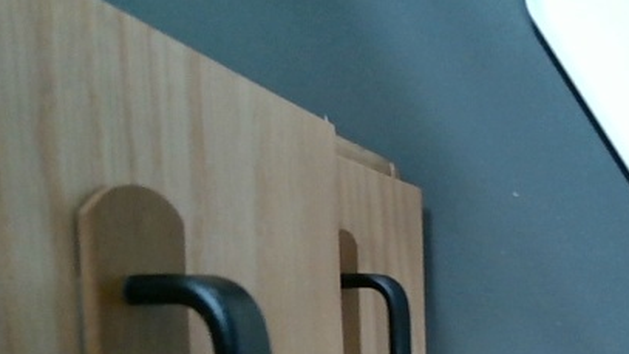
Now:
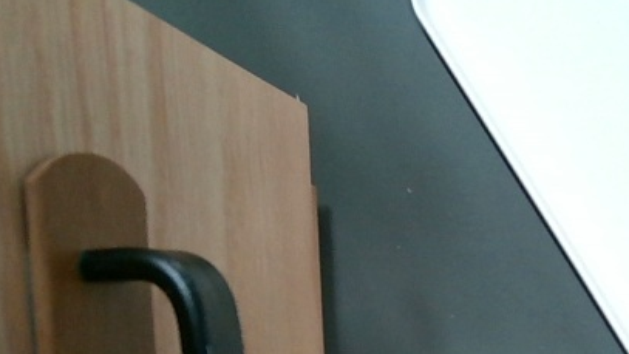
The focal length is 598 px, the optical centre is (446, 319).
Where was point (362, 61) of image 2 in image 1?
[468, 61]
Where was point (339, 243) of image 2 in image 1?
[439, 247]
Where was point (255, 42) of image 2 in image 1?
[356, 42]
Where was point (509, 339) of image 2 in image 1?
[619, 348]
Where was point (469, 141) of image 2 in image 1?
[580, 144]
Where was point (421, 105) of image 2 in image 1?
[530, 107]
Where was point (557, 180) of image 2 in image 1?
out of view
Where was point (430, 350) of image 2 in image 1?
out of view
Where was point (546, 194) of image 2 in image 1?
out of view
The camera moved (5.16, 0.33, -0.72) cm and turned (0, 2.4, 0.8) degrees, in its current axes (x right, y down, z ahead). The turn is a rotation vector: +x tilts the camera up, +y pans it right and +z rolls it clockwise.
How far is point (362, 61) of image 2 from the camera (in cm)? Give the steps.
Match in image 1: (468, 61)
Lens distortion: small
Corrected for the turn = (468, 61) rotated by (0, -2.4, -0.8) degrees = (439, 61)
Disparity in x = 439 − 362 = 77 px
Pixels from centre = 439 − 446 = -7 px
Depth = (focal length × move right − pixels from centre × move ahead) / disparity = (598 × 5.16 − (-7) × (-0.72)) / 77 = (3085.68 − 5.04) / 77 = 3080.64 / 77 = 40.0 cm
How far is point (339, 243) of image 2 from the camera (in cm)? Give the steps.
Match in image 1: (439, 247)
Lens distortion: small
Corrected for the turn = (439, 247) rotated by (0, -2.4, -0.8) degrees = (413, 247)
Disparity in x = 413 − 339 = 74 px
Pixels from centre = 413 − 446 = -33 px
Depth = (focal length × move right − pixels from centre × move ahead) / disparity = (598 × 5.16 − (-33) × (-0.72)) / 74 = (3085.68 − 23.76) / 74 = 3061.92 / 74 = 41.4 cm
